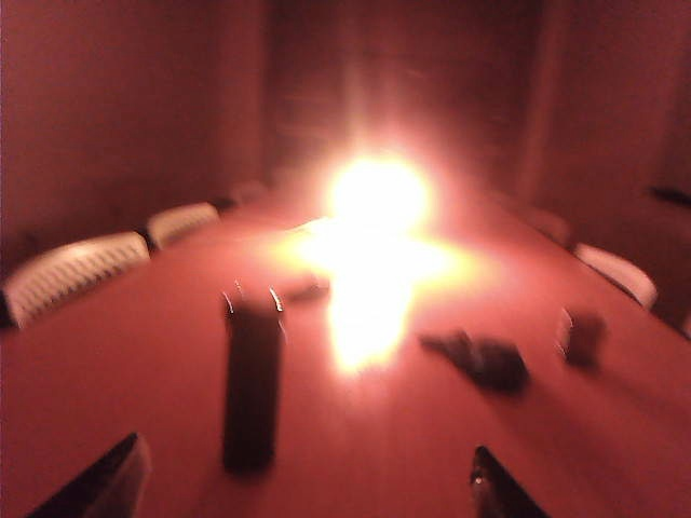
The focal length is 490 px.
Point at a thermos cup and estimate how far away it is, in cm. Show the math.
Location: (254, 378)
Edge pixels: (226, 379), (280, 379)
Apparent size = 280 - 226 = 54 px
Actual size: about 6.2 cm
Distance = focal length * actual size / apparent size = 490 * 6.2 / 54 = 56.3 cm
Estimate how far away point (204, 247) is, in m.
1.608
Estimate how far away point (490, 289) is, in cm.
136.8
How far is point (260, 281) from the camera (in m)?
1.318
